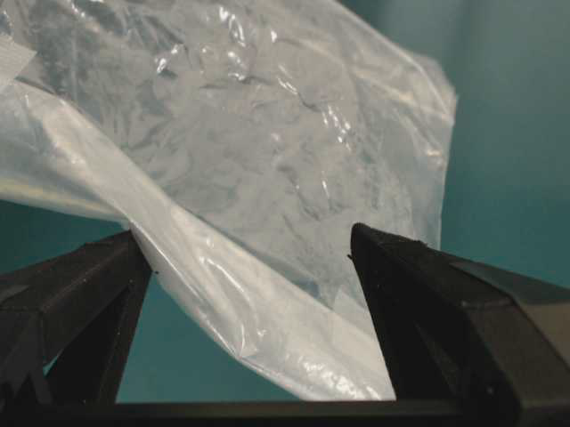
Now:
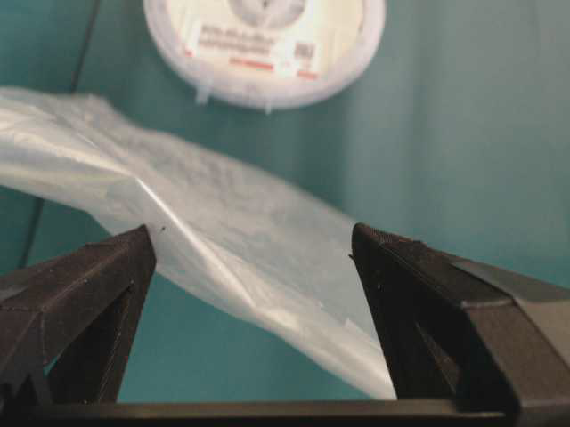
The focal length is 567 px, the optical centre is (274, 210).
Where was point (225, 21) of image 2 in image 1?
out of view
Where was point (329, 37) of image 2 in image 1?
out of view
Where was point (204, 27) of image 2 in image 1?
out of view
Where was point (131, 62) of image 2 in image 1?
out of view
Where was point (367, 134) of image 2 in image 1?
[403, 35]
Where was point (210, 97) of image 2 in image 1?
out of view
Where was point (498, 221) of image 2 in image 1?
[533, 166]
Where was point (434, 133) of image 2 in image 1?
[481, 48]
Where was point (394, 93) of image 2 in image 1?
out of view
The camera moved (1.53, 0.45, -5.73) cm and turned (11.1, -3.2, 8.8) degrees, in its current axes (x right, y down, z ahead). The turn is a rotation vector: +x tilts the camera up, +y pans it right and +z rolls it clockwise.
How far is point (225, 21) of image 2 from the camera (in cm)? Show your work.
Same point in image 1: out of view, so can't triangulate
Depth by eye ≈ 38.2 cm
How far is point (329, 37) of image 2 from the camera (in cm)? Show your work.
Same point in image 1: out of view, so can't triangulate
Depth by eye ≈ 38.5 cm
